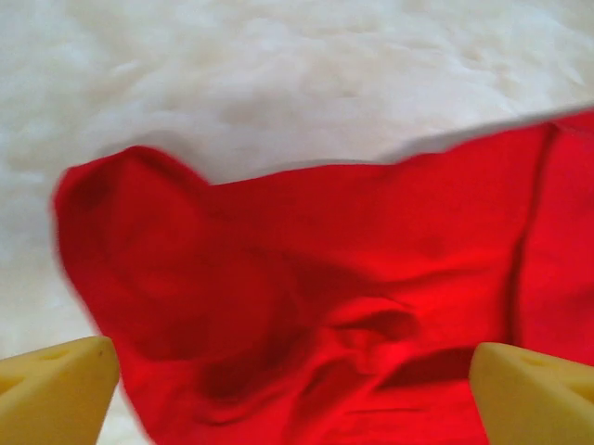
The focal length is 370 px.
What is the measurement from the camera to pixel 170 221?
20.1cm

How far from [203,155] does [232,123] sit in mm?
26

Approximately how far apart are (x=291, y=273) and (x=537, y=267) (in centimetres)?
13.9

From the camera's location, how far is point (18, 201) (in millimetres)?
211

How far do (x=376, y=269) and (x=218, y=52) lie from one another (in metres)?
0.16

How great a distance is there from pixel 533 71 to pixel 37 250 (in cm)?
32.4

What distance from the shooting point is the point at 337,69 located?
8.96 inches

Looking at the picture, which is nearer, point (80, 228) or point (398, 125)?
point (80, 228)

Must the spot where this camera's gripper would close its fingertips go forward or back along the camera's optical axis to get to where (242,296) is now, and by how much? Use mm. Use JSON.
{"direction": "forward", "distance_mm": 106}

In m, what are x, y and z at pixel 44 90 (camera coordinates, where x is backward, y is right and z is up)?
(-0.219, -0.150, 0.082)

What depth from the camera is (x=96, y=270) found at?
0.20 m

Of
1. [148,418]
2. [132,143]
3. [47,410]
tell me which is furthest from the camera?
[132,143]

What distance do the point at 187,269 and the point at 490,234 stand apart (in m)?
0.17

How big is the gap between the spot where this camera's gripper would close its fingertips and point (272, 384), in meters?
0.11

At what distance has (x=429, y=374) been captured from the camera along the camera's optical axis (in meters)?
0.20

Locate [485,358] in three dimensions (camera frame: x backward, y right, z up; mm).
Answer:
(-88, 47, -32)

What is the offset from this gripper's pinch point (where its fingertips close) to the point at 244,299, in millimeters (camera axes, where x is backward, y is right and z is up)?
(-106, -26, -6)

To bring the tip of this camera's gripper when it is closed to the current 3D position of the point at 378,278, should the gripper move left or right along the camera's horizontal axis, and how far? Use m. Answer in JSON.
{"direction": "right", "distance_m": 0.047}

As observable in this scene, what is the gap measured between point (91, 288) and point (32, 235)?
0.05 meters

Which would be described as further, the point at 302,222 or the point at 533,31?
the point at 533,31

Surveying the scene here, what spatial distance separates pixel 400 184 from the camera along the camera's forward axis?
0.688 ft

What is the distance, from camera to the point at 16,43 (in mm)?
222

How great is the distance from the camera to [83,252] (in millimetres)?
199

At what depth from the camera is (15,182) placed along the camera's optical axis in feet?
0.70

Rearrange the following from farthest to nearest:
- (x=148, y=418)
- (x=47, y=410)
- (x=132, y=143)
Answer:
(x=132, y=143) → (x=148, y=418) → (x=47, y=410)

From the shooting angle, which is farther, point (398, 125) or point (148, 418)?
point (398, 125)

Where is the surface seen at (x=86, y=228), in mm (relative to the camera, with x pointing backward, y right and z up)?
(-201, -113, -2)
